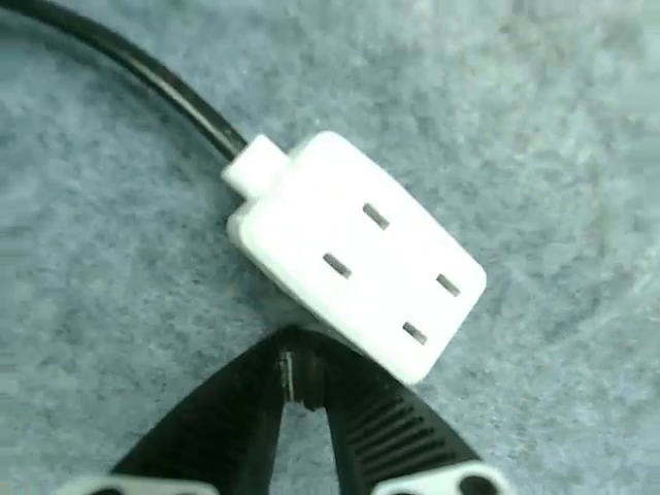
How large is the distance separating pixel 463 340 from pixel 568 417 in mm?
43

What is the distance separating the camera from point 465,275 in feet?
0.295

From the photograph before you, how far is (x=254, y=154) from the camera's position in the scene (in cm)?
8.2

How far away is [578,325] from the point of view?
0.397 ft

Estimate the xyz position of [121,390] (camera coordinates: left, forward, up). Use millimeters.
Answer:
(60, 128, -39)

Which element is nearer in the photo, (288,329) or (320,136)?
(320,136)

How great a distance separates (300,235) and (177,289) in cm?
4.9

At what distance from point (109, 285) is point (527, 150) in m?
0.103

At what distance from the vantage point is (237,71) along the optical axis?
9.5 cm

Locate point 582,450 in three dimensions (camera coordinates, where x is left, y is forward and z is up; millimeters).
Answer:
(-73, 141, -61)

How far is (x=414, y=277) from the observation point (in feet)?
0.286

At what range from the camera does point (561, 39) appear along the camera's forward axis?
0.094 metres

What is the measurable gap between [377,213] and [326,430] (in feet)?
0.260

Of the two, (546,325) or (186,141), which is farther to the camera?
(546,325)

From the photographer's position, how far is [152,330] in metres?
0.120

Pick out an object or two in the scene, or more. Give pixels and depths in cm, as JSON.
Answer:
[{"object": "white outlet block", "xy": [356, 259], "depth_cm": 8.4}, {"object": "grey counter", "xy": [557, 93], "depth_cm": 9.8}]

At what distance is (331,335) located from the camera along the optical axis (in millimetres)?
118
